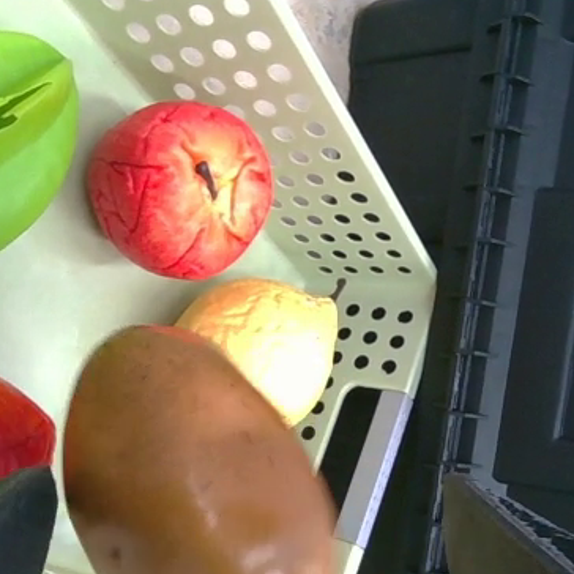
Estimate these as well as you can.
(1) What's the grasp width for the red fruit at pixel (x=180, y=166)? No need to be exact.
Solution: 62 millimetres
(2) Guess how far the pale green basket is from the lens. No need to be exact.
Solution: 247 millimetres
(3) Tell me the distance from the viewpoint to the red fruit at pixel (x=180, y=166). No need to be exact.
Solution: 230 millimetres
